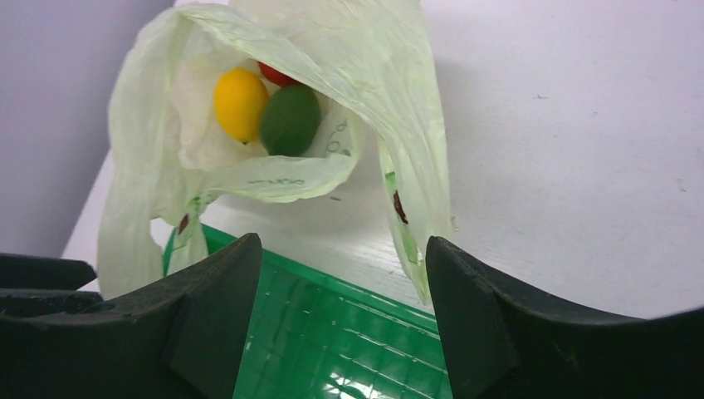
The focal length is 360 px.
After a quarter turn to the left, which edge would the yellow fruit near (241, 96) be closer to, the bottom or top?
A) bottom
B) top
A

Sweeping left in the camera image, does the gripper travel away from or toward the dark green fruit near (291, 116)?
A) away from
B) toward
B

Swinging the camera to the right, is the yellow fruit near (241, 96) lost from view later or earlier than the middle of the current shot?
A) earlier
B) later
A

